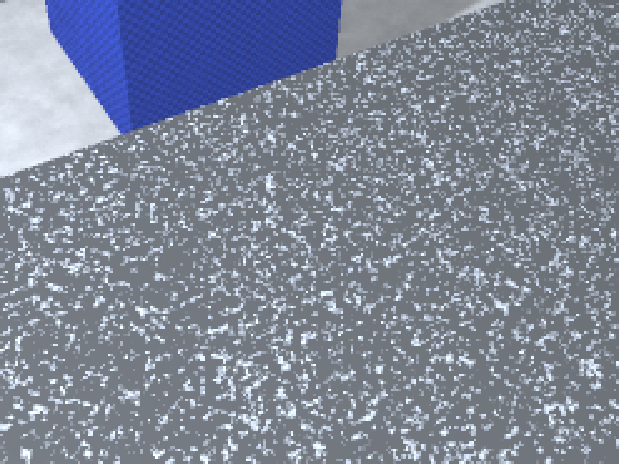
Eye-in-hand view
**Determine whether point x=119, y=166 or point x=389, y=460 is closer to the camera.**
Point x=389, y=460

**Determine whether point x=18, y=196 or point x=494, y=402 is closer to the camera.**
Point x=494, y=402

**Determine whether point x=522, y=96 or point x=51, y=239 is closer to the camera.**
Point x=51, y=239

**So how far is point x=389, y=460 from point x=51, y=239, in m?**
~0.175 meters

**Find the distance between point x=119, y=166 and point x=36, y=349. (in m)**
~0.104 meters

